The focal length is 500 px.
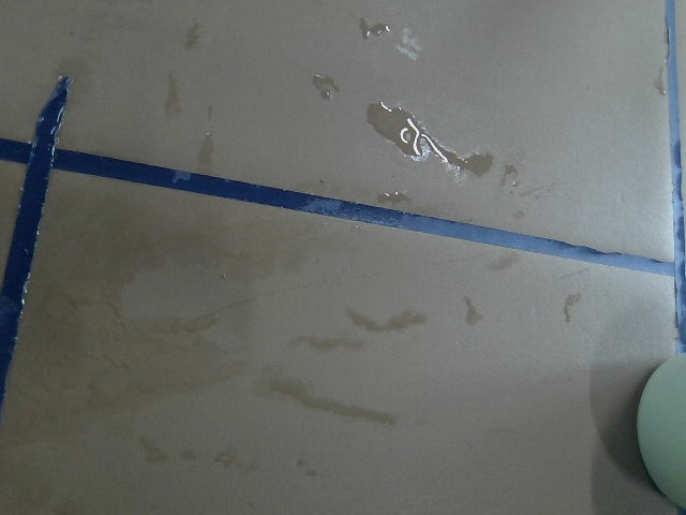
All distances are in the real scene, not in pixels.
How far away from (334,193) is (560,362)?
17.1cm

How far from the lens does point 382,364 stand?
0.269 meters

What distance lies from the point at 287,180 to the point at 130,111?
84mm

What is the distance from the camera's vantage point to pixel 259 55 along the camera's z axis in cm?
27.1

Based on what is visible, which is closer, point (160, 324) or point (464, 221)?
point (160, 324)

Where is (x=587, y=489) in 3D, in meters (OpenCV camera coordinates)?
(0.146, 0.137, 0.297)

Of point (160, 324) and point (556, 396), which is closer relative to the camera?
point (160, 324)

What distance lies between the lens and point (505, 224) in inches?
11.98

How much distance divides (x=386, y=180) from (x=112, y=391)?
176 millimetres

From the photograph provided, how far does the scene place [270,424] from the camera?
247 mm

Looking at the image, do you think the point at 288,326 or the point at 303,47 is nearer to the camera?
the point at 288,326

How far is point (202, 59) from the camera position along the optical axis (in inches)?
10.26

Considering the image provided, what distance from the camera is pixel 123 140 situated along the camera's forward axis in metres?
0.244

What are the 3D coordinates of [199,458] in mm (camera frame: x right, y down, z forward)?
(-68, 93, 235)

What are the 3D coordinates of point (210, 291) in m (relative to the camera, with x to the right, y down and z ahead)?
(-0.066, 0.015, 0.247)

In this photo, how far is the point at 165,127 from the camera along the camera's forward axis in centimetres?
25.0

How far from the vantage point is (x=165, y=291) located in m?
0.240

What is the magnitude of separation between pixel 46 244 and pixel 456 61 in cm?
25.0

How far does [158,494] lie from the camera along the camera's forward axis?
0.228 meters

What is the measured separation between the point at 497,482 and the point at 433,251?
5.30 inches

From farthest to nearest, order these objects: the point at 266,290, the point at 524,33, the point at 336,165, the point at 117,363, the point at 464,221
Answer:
1. the point at 524,33
2. the point at 464,221
3. the point at 336,165
4. the point at 266,290
5. the point at 117,363

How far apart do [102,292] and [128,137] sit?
76 mm

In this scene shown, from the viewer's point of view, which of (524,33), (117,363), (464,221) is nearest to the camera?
(117,363)
